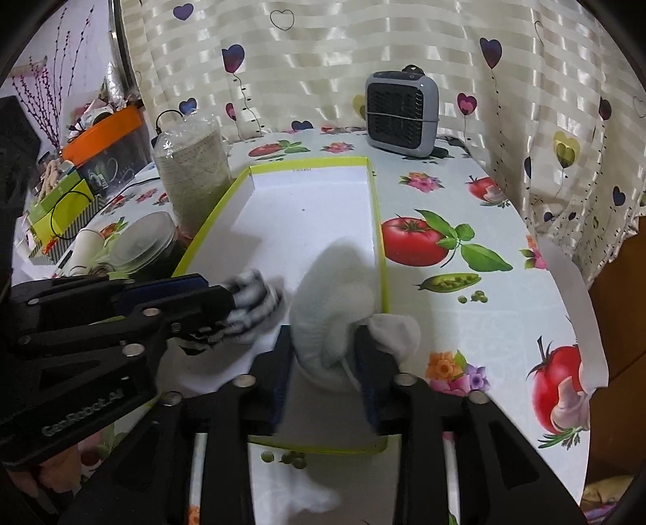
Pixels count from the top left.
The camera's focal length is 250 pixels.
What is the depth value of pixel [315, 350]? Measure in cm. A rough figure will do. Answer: 10 cm
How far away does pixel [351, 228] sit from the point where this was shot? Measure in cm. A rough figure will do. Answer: 23 cm
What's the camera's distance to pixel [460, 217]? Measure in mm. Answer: 227 mm
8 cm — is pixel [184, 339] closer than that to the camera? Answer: no
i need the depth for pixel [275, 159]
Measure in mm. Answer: 387 mm
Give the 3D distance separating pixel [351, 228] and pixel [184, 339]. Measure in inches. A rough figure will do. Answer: 7 in
